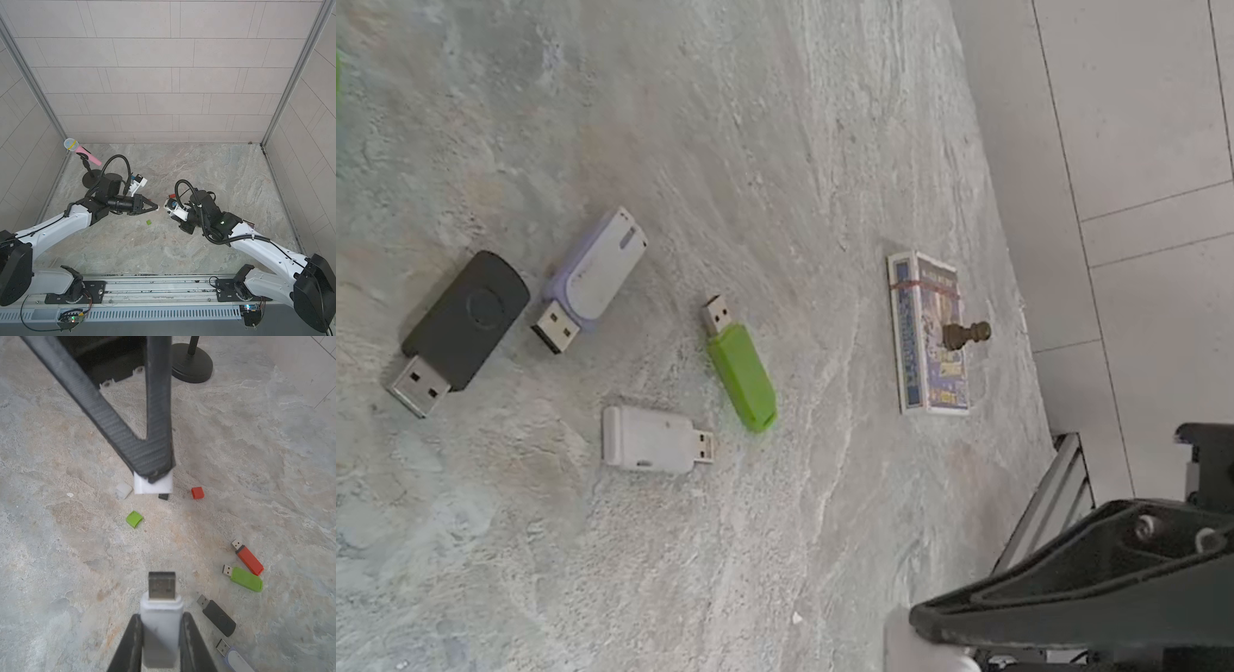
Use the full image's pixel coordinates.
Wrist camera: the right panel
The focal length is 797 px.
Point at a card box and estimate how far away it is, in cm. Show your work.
Location: (925, 333)
Endpoints: (920, 254), (938, 414)
Apparent size = sqrt((938 - 920)^2 + (414 - 254)^2) = 161 px
Real size ≈ 8.8 cm
Distance = focal length * real size / apparent size = 797 * 8.8 / 161 = 43.6 cm
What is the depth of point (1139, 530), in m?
0.192
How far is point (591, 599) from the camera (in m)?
0.261
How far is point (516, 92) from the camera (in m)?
0.255
